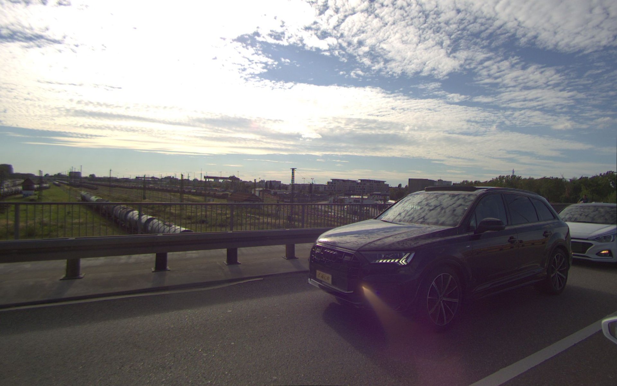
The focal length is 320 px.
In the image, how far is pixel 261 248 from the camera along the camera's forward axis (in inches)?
307

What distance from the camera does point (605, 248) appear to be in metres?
7.26

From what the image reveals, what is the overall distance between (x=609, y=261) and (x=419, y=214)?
213 inches

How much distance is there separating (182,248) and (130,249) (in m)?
0.81

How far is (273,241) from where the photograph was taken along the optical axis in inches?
261

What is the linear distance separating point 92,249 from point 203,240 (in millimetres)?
1711

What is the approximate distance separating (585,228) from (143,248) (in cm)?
976

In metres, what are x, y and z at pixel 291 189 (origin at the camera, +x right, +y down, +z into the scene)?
(-4.67, -1.31, 76.09)

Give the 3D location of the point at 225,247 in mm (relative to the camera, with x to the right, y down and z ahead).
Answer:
(-1704, 996, 6312)

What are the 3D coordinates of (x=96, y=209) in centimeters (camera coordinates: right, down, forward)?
(-514, 33, 759)

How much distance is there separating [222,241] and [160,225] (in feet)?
10.2

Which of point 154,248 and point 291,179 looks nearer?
point 154,248

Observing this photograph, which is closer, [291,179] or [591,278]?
[591,278]

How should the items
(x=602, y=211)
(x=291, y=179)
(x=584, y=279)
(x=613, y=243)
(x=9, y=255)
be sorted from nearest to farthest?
(x=9, y=255) < (x=584, y=279) < (x=613, y=243) < (x=602, y=211) < (x=291, y=179)

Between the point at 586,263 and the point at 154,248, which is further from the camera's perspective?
the point at 586,263

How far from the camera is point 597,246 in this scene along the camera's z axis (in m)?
7.35

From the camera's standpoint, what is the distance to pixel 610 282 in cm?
583

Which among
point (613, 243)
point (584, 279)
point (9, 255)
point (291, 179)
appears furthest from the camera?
point (291, 179)

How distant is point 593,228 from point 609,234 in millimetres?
295

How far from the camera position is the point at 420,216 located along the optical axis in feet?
19.4

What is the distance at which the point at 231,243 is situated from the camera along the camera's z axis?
20.2 feet

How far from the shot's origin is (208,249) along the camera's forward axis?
24.0 feet

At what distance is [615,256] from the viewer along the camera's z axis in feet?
24.4
